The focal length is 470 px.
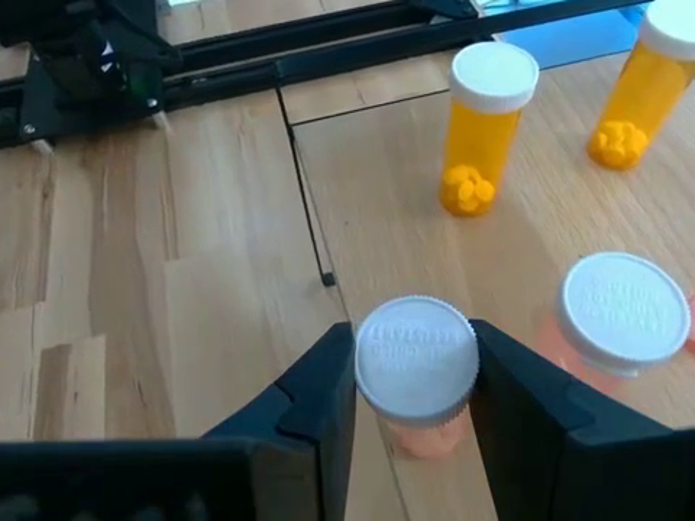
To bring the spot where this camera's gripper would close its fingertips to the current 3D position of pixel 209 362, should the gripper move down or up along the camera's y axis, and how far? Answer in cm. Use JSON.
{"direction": "down", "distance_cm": 5.0}

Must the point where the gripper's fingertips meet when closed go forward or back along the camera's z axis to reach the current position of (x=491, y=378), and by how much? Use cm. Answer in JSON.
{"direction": "back", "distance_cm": 2.6}

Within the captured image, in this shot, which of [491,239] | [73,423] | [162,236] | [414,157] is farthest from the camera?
[162,236]

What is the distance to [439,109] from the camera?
0.21 metres

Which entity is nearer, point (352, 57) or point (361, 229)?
point (361, 229)

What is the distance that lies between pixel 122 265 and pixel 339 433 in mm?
336

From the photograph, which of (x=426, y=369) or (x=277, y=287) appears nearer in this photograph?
(x=426, y=369)

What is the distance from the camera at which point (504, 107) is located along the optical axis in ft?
0.45

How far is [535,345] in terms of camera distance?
155 millimetres

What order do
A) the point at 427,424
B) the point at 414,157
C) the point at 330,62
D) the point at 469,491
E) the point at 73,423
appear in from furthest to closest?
1. the point at 330,62
2. the point at 73,423
3. the point at 414,157
4. the point at 469,491
5. the point at 427,424

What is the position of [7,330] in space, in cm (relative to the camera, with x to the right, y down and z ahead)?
(-24.1, 5.0, 34.2)

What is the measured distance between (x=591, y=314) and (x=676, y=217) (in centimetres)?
11.5

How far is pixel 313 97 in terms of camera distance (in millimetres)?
449

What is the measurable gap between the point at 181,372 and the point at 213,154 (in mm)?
199

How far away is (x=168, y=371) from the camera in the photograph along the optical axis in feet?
1.04

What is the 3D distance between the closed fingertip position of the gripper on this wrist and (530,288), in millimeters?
77

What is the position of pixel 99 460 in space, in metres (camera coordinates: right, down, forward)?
(-0.018, 0.015, 0.036)

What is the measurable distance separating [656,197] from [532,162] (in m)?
0.05

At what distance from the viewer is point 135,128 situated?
17.50 inches

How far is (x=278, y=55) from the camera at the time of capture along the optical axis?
48.2 centimetres

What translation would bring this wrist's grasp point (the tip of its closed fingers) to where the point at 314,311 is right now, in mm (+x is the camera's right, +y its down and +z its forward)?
(-38, 17, 223)

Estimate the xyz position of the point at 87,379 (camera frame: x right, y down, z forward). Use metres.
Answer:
(-0.173, 0.079, 0.318)

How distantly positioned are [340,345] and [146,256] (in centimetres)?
31.6

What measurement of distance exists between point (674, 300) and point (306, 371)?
80mm

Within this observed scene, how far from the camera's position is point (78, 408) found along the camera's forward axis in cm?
30.8

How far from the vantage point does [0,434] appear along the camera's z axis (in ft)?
0.99

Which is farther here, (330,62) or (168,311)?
(330,62)
